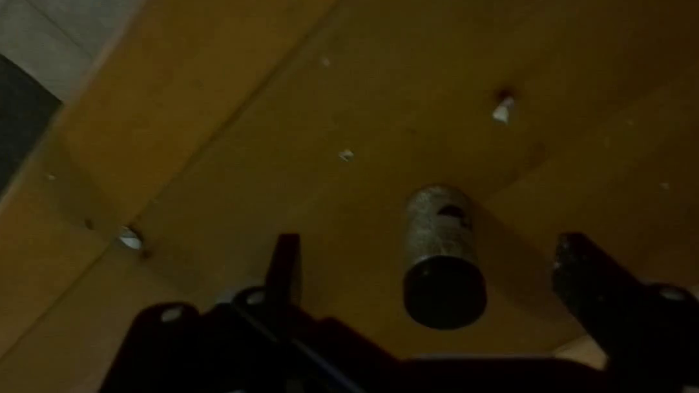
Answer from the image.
For the point at (543, 288) versus the point at (400, 88), closer to the camera is the point at (400, 88).
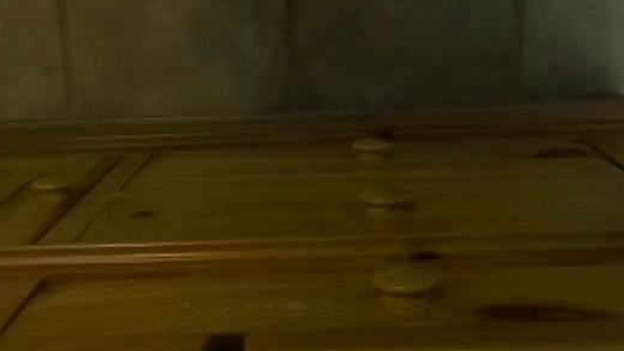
For the point at (131, 177) versus the point at (555, 7), closer to the camera is the point at (131, 177).
